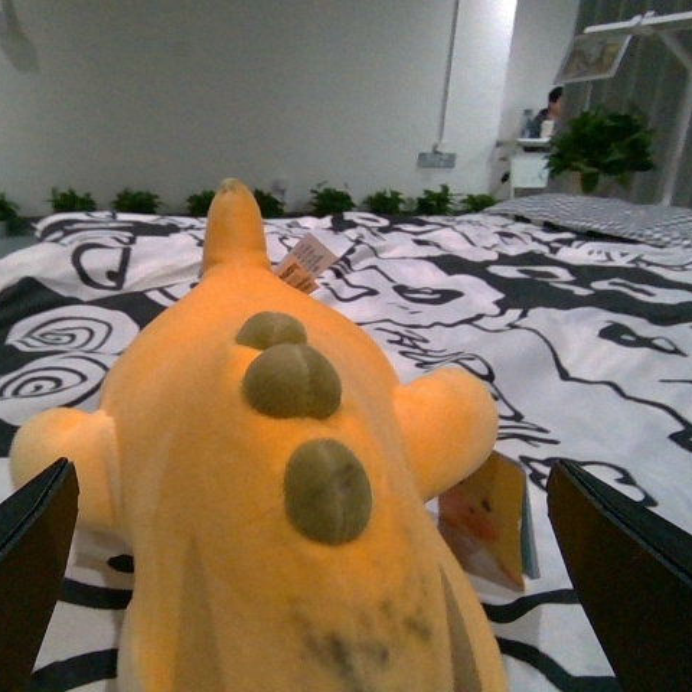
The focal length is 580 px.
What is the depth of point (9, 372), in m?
0.421
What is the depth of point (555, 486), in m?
0.101
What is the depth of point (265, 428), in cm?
12.1
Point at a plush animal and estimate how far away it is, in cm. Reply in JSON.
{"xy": [290, 434], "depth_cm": 11.8}
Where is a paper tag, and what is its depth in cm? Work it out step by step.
Position in the image: (304, 263)
Edges: (289, 250), (318, 276)
Size in the image = √((318 - 289)² + (276 - 250)²) = 39 px
Real size ≈ 2.0 cm
Distance from the camera = focal length × real size / size in the image = 580 × 2.0 / 39 = 29.7 cm
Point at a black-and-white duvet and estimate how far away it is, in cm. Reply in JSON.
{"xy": [607, 332], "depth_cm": 58.4}
